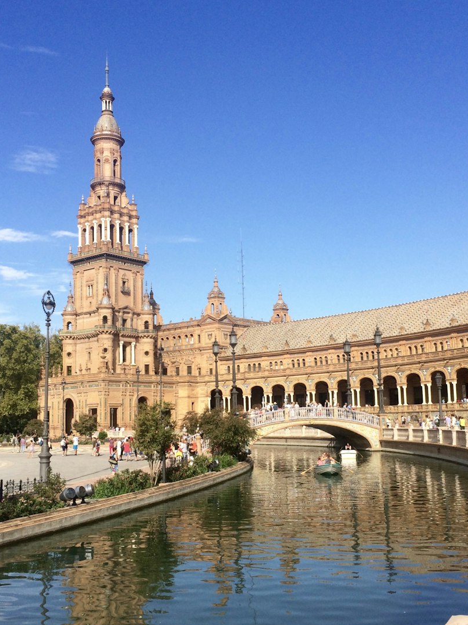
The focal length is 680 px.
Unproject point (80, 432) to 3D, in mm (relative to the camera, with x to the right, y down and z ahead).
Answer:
(-15310, 11952, 67460)

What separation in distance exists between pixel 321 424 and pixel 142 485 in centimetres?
2918

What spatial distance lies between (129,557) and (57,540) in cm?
297

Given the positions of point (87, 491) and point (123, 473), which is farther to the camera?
point (123, 473)

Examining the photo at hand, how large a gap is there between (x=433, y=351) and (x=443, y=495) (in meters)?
48.1

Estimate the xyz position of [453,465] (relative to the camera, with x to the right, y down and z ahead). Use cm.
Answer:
(1216, 845, 3720)

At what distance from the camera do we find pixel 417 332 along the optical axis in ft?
247

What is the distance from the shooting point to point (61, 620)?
11557mm

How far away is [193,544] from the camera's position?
1792cm

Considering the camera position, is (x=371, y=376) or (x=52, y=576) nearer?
(x=52, y=576)

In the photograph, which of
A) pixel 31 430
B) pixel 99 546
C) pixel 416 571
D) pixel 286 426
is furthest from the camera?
pixel 31 430

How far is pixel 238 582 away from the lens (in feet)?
45.1

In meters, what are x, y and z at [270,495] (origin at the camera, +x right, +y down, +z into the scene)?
(1.55, 7.70, 28.25)

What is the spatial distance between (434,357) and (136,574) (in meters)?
60.9

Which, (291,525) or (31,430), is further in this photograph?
(31,430)

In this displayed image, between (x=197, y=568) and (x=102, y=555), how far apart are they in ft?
9.26

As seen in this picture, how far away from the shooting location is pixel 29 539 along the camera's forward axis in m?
17.9

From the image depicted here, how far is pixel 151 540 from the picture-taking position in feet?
60.5

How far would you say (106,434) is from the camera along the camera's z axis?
68602 millimetres

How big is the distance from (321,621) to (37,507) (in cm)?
1147

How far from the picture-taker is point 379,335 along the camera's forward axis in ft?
152

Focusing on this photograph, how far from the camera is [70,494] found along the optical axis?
70.2 ft

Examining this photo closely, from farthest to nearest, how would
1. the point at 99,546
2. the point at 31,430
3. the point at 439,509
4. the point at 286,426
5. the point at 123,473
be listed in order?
1. the point at 31,430
2. the point at 286,426
3. the point at 123,473
4. the point at 439,509
5. the point at 99,546
